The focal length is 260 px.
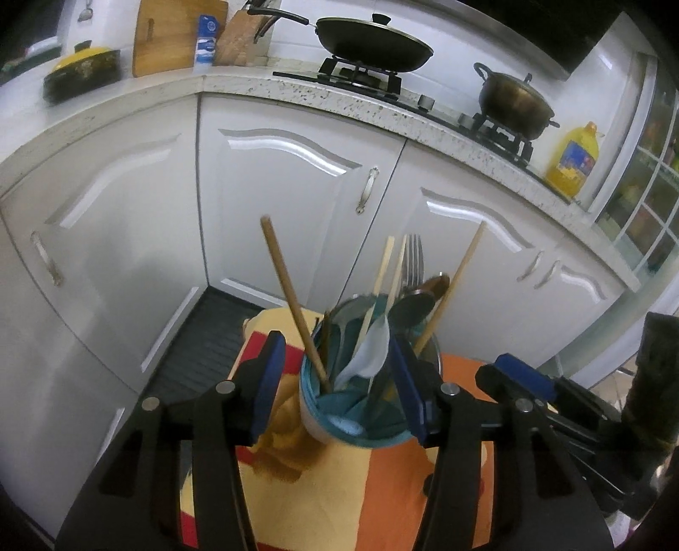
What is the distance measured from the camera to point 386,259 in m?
0.20

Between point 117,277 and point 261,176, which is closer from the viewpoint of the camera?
point 117,277

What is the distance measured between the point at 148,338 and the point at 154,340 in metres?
0.04

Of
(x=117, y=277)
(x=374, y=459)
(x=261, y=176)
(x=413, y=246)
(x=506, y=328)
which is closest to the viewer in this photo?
(x=413, y=246)

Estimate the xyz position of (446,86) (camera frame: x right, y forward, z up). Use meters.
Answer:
(0.411, 0.713, 0.709)

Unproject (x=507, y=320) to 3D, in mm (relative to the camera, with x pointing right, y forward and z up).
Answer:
(523, 663, -130)

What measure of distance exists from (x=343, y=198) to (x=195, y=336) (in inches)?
25.76

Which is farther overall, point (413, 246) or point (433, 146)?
point (433, 146)

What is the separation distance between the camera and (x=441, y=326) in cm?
74.2

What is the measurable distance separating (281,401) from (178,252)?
0.54 meters

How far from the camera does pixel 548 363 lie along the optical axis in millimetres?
790

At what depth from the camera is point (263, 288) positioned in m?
0.81

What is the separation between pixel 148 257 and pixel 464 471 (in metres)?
0.65

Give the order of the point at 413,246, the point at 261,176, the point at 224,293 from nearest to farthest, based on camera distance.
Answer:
the point at 413,246 < the point at 261,176 < the point at 224,293

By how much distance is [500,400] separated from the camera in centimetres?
12.1

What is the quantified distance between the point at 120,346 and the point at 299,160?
59.1cm

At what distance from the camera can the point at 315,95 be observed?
1.236ft

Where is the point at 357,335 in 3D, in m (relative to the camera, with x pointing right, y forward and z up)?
(0.020, 0.232, -0.052)

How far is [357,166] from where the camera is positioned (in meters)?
0.48

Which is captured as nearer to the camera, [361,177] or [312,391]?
[312,391]

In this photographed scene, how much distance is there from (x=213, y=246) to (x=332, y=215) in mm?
402

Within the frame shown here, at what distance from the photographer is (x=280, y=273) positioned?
136 mm

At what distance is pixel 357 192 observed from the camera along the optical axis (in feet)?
1.71
